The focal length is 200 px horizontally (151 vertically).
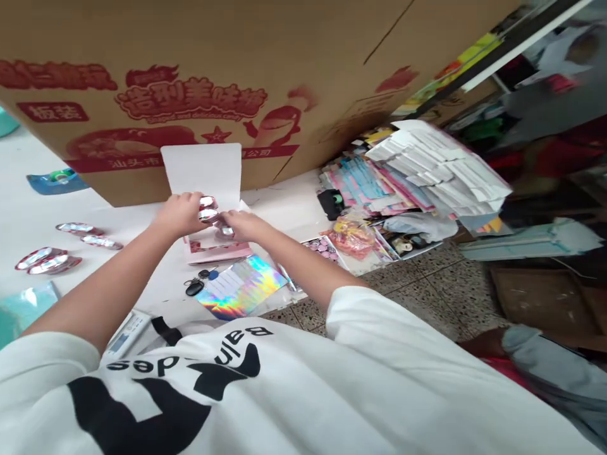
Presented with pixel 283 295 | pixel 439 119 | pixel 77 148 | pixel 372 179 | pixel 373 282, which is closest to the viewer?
pixel 77 148

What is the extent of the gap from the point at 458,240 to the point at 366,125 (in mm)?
2320

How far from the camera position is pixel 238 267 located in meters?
0.62

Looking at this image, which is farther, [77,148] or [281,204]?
[281,204]

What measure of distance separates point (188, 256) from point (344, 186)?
0.68 meters

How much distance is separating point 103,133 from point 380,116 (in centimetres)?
78.9

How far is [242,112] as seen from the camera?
0.36 m

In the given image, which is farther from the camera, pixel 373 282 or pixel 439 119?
pixel 439 119

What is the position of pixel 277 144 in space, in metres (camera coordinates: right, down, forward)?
(-0.065, -0.283, 0.511)

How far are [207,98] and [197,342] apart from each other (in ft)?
1.57

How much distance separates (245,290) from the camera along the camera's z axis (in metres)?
0.60

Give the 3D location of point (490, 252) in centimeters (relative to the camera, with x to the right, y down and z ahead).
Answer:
(156.6, 28.7, 235.9)

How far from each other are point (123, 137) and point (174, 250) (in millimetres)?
395

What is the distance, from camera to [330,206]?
84.8 cm

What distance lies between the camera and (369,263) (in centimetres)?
87.4

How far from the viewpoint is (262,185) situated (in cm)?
77.0

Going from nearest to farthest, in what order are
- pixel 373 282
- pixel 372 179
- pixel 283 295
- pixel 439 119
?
pixel 283 295 < pixel 372 179 < pixel 373 282 < pixel 439 119

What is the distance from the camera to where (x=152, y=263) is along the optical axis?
0.26 meters

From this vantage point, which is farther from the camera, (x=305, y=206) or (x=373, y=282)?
(x=373, y=282)

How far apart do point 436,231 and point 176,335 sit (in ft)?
2.96

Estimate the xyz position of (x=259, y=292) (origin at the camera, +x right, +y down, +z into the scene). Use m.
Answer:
(-0.135, 0.273, 0.622)

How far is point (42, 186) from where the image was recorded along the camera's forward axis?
0.38 metres

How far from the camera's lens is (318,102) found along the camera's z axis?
428 millimetres
